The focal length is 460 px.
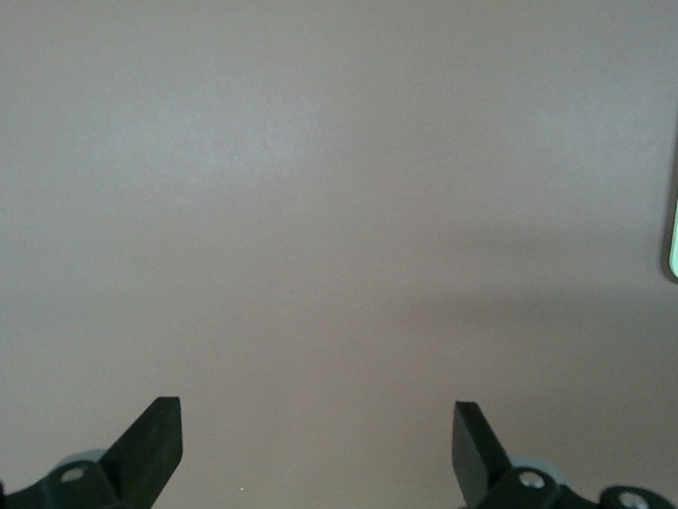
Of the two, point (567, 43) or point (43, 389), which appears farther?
point (43, 389)

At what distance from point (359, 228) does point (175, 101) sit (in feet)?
0.952

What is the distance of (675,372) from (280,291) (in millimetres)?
545

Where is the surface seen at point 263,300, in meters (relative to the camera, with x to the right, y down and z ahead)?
(-0.102, 0.063, 0.633)

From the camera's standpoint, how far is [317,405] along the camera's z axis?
0.651m

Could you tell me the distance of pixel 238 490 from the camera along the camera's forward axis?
678 mm

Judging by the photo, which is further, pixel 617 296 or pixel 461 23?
pixel 617 296

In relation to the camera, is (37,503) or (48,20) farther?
(48,20)

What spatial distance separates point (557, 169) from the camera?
58.4cm

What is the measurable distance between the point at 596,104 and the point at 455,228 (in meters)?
0.232

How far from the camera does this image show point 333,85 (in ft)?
1.923

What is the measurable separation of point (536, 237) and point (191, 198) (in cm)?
45.9

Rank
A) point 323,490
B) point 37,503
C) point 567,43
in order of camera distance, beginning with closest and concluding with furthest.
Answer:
point 37,503 < point 567,43 < point 323,490

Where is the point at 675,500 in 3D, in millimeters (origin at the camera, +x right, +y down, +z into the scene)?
(472, 345, 637)

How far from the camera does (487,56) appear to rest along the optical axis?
22.42 inches

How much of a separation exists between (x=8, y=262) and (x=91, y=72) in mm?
289

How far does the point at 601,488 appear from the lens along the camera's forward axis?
0.641m

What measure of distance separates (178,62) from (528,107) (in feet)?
1.479

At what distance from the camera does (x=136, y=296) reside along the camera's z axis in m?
0.644

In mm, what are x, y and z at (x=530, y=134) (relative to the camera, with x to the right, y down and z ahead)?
(244, -153, 580)

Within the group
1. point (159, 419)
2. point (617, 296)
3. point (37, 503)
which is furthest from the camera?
point (617, 296)

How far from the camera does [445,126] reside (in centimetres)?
58.5

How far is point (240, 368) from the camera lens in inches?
25.59
